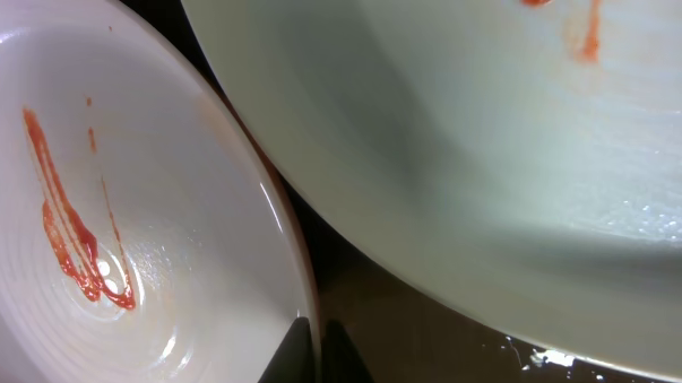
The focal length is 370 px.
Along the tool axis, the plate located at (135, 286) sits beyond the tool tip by 28 millimeters.
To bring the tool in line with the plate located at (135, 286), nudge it left.
